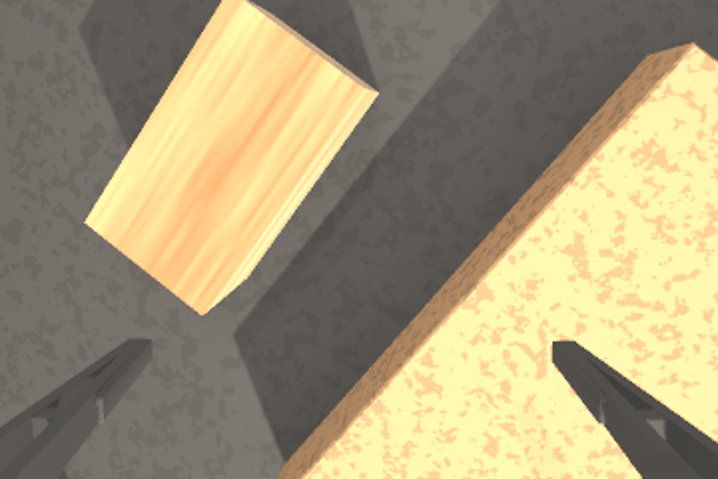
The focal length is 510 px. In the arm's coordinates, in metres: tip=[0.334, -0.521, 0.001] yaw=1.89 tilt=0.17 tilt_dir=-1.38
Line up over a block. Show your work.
Block: at (228, 152)
Going straight down, the gripper lands at: (394, 237)
Gap right in the picture ≈ -0.049 m
Gap up in the picture ≈ 0.035 m
Picture right, in the arm's axes = (cos(yaw), sin(yaw)) = (cos(1.89), sin(1.89)) = (-0.314, 0.949)
Picture up, in the arm's axes = (-sin(yaw), cos(yaw)) = (-0.949, -0.314)
Move = gap right × picture right + gap up × picture up = -0.049 × (-0.314, 0.949) + 0.035 × (-0.949, -0.314) = (-0.018, -0.057) m
New position = tip + move = (0.334, -0.521) + (-0.018, -0.057) = (0.316, -0.578) m
Distance to move = √((-0.018)² + (-0.057)²) = 0.060 m
Lined up to begin with (within 0.02 m)? 0.060 ≥ 0.02, so no
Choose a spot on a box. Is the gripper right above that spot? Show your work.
Box: at (707, 320)
Going straight down, the gripper lands at: (394, 237)
Gap right in the picture ≈ 0.095 m
Gap up in the picture ≈ -0.012 m
Picture right, in the arm's axes = (cos(yaw), sin(yaw)) = (cos(1.89), sin(1.89)) = (-0.314, 0.949)
Picture up, in the arm's axes = (-sin(yaw), cos(yaw)) = (-0.949, -0.314)
Move = gap right × picture right + gap up × picture up = 0.095 × (-0.314, 0.949) + (-0.012) × (-0.949, -0.314) = (-0.018, 0.094) m
New position = tip + move = (0.334, -0.521) + (-0.018, 0.094) = (0.316, -0.427) m
Distance to move = √((-0.018)² + 0.094²) = 0.096 m
Lined up (within 0.02 m)? 0.096 ≥ 0.02, so no
